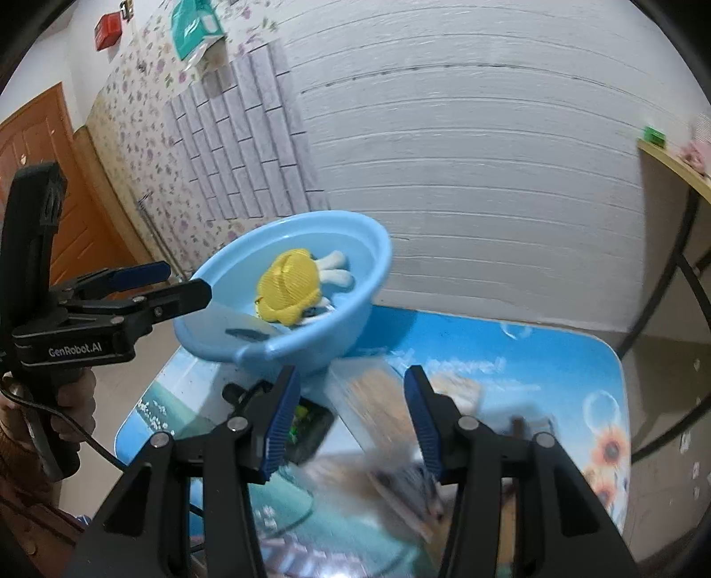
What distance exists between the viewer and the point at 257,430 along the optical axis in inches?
2.80

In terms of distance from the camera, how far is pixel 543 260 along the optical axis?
0.62 meters

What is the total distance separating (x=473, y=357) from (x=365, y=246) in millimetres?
174

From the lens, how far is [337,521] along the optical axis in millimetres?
159

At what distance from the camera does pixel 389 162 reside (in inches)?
24.49

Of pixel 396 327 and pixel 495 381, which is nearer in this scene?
pixel 495 381

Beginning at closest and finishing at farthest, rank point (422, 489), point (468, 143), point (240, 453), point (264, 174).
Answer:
point (240, 453) → point (422, 489) → point (468, 143) → point (264, 174)

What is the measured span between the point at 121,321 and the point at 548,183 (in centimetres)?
74.1

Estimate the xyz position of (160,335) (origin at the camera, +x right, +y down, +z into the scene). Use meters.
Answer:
(-1.165, 0.219, 1.345)

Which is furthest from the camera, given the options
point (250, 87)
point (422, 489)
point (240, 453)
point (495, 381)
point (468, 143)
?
point (250, 87)

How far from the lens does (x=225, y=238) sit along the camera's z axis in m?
1.11

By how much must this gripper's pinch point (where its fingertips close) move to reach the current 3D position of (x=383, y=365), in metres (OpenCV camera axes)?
(0.026, 0.022, 0.104)

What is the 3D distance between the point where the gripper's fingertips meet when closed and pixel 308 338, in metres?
0.07

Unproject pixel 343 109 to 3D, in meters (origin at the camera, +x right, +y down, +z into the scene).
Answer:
(-0.022, -0.470, 0.556)

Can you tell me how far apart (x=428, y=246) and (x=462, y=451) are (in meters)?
0.74

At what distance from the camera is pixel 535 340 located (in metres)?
0.24

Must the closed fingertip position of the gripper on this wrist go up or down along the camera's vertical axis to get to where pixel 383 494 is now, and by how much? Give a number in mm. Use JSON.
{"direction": "down", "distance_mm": 91}

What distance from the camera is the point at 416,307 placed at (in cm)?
94.8

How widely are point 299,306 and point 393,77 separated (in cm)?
54.7

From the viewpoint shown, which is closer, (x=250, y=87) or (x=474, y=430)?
(x=474, y=430)

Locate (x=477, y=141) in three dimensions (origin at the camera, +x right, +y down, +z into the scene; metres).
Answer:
(0.283, -0.358, 0.495)

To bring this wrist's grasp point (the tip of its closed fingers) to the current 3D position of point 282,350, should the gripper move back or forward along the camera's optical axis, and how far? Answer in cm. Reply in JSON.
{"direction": "forward", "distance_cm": 5.9}

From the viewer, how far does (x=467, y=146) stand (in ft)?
1.69

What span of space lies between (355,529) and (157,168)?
1.45 m

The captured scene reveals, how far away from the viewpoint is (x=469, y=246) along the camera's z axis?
69.7 cm

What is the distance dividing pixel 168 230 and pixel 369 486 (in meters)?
1.62

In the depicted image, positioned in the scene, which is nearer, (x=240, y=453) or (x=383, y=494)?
(x=240, y=453)
